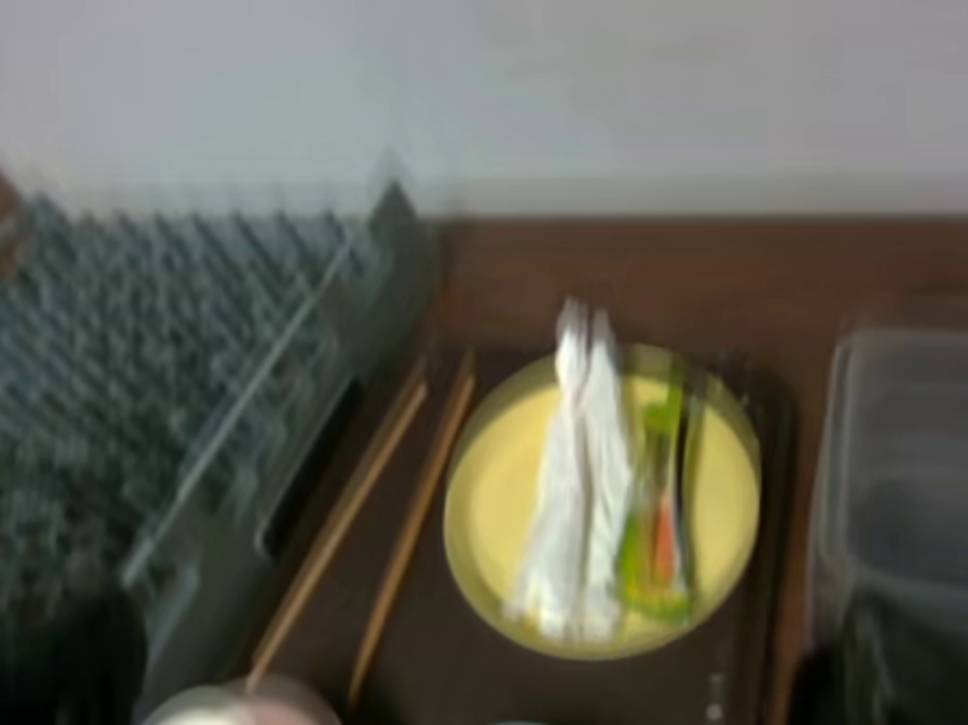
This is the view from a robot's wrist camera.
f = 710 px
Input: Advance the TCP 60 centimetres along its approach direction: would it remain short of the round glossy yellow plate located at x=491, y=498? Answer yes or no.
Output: no
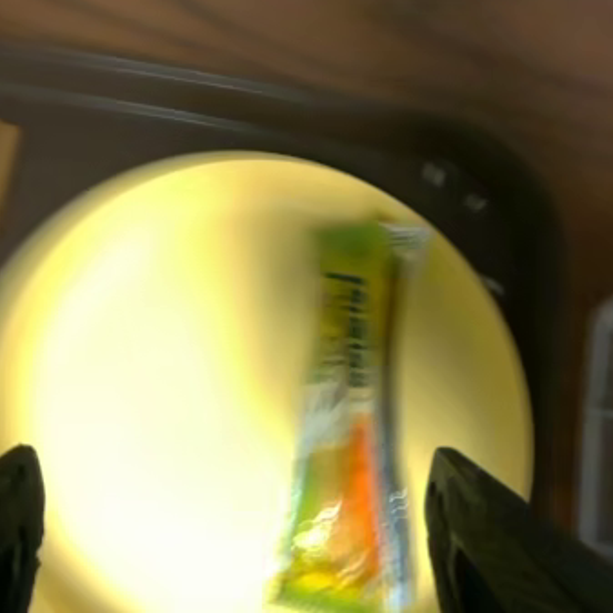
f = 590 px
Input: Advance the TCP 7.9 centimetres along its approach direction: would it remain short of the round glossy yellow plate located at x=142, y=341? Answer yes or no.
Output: yes
